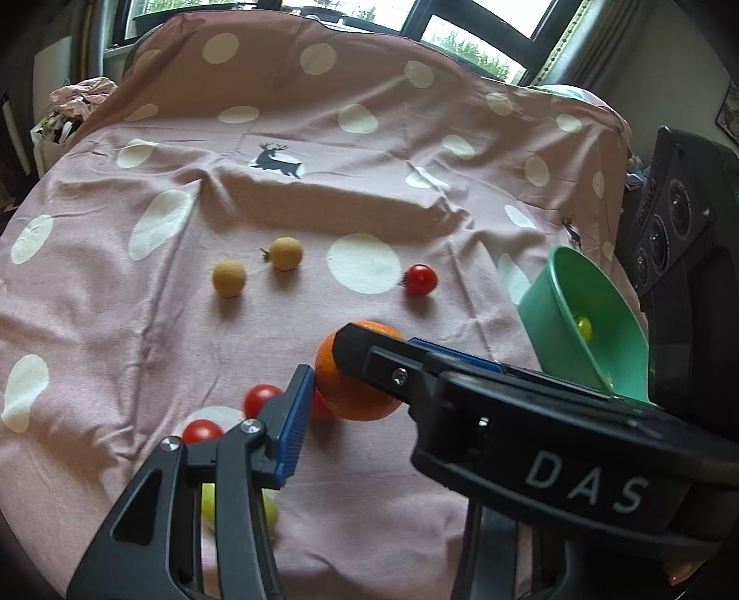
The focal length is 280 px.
How far does the camera sit from the surface at (478, 222)? (Unit: inches) Return JSON.
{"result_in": 13.7}
How far does the camera sit from the surface at (255, 464)? (Unit: inches) Return JSON.
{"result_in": 2.6}
How far does the camera sit from the surface at (374, 207)? (Unit: inches) Return JSON.
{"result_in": 10.2}
How far does the camera sit from the surface at (379, 353)? (Unit: inches) Return JSON.
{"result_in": 3.2}
How far does the camera sit from the surface at (351, 162)? (Unit: inches) Return JSON.
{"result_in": 13.2}
How far does the camera sit from the surface at (188, 399)? (Unit: inches) Return JSON.
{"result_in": 5.3}
